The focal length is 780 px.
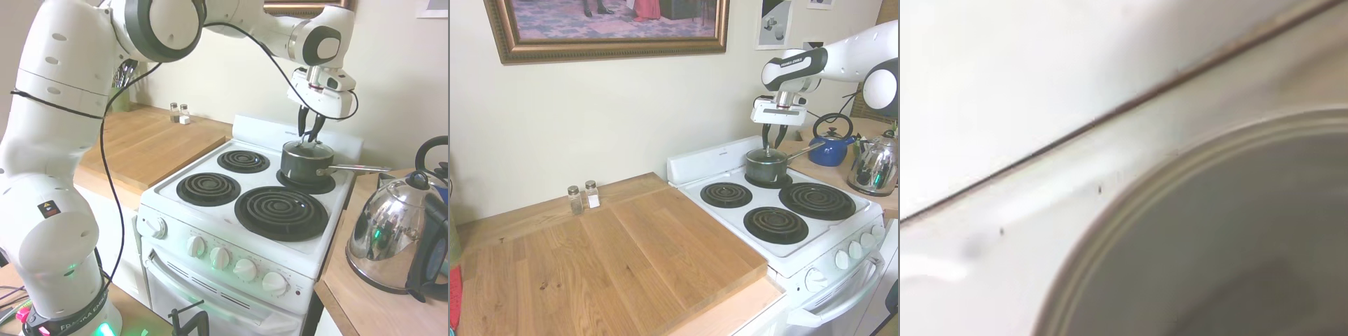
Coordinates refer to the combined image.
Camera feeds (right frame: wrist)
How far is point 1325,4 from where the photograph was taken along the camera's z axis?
279 mm

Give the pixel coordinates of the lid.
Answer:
[1229,335]

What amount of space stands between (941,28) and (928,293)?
122 millimetres

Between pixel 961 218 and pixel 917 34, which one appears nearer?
pixel 917 34

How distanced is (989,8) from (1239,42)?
9.9 cm

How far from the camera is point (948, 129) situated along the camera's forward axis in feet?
0.87

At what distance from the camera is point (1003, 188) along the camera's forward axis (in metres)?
0.30

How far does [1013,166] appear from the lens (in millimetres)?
295

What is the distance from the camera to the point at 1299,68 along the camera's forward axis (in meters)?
0.28

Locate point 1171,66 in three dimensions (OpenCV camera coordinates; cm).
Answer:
(1.7, -3.5, 27.9)

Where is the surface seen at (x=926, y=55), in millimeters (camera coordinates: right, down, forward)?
(-55, -31, 229)

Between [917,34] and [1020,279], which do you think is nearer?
[917,34]

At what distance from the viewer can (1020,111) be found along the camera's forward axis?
270 millimetres

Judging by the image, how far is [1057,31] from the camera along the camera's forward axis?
240 millimetres

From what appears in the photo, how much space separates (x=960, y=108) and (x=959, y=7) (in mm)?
47

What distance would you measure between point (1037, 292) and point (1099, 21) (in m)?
0.11

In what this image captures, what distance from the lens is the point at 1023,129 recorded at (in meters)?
0.28
